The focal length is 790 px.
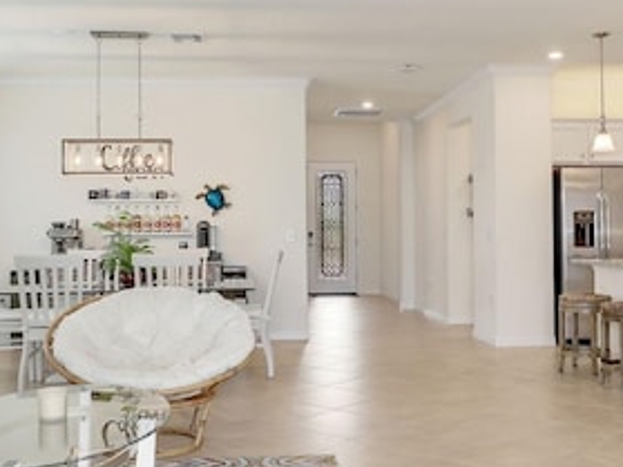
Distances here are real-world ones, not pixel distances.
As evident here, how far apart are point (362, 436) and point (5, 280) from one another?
15.4 ft

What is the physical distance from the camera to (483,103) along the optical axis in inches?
302

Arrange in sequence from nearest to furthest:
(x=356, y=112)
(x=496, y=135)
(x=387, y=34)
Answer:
(x=387, y=34) → (x=496, y=135) → (x=356, y=112)

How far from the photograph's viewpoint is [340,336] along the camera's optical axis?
8103mm

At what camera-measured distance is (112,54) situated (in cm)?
665

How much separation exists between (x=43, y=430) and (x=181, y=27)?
375 cm

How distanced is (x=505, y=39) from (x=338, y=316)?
182 inches

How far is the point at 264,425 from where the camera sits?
450 cm

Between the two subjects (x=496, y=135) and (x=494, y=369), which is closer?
(x=494, y=369)

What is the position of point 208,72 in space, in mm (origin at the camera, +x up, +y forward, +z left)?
(1521, 7369, 971)

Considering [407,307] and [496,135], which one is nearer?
[496,135]

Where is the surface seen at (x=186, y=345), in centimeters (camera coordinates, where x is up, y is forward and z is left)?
(-59, 424, 67)

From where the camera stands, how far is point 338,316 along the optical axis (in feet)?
32.3

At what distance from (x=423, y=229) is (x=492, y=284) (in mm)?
2936

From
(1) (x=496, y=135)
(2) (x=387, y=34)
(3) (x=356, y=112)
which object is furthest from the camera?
(3) (x=356, y=112)

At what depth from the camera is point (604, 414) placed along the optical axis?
4758mm

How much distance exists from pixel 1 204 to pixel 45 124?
894 millimetres

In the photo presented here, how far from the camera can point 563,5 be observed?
526cm

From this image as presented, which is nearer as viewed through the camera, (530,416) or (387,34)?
(530,416)

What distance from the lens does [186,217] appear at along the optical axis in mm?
7828

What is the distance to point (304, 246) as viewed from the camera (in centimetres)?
787

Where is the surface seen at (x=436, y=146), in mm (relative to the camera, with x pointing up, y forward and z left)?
(1072, 9626, -1523)

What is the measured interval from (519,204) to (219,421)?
4.01 metres
